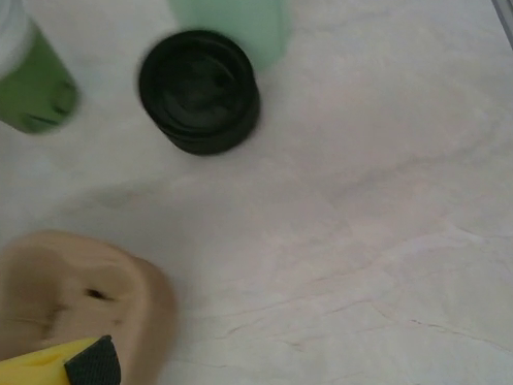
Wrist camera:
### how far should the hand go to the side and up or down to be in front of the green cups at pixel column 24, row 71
left 20.6 cm / up 3.1 cm

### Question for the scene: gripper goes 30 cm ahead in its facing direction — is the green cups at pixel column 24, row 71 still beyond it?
nope

